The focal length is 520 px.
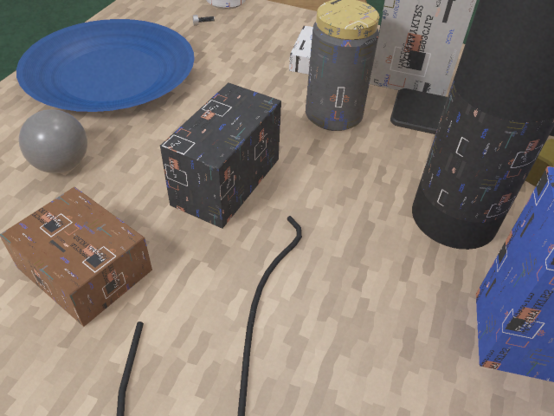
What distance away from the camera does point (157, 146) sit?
59.6 centimetres

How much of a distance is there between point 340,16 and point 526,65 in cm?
23.4

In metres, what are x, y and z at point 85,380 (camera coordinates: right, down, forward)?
(-0.150, 0.135, 0.403)

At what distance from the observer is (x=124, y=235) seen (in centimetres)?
44.2

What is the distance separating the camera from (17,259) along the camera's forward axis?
1.471 feet

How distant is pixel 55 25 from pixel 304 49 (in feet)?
7.15

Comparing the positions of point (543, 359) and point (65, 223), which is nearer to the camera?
point (543, 359)

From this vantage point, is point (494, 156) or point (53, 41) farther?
point (53, 41)

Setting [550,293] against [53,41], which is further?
[53,41]

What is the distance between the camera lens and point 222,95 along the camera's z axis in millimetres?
530

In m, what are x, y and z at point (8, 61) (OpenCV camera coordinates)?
(-1.167, -0.633, 2.241)

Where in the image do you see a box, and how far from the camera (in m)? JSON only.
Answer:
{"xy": [222, 153], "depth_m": 0.468}

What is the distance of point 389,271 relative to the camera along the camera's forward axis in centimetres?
48.6

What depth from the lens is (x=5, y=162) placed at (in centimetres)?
56.9

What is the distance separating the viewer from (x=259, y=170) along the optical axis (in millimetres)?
545

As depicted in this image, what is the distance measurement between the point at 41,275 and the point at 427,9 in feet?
1.65

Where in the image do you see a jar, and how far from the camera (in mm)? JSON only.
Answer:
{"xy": [341, 63], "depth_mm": 555}

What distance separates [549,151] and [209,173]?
367mm

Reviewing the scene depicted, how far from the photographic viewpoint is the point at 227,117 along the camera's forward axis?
50.5cm
